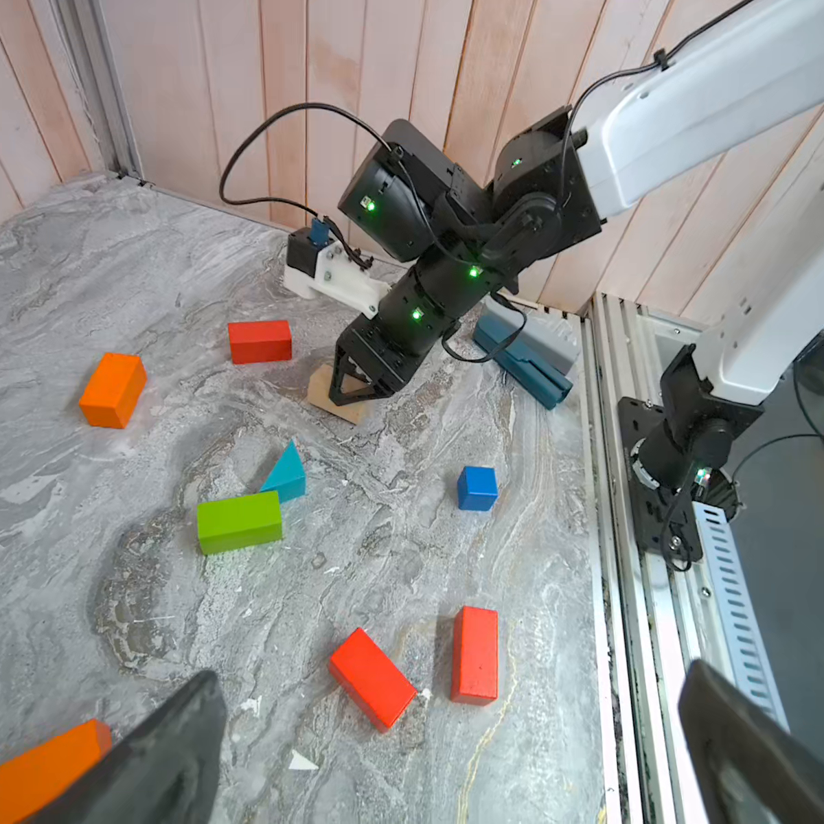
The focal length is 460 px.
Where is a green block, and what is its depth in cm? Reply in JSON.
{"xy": [241, 522], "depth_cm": 35.7}
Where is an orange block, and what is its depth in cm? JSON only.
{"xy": [117, 382], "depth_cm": 40.3}
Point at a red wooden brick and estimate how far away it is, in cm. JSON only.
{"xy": [369, 676], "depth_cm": 31.8}
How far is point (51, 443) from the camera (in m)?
0.388
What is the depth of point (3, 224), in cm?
51.6
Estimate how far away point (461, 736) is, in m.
0.336
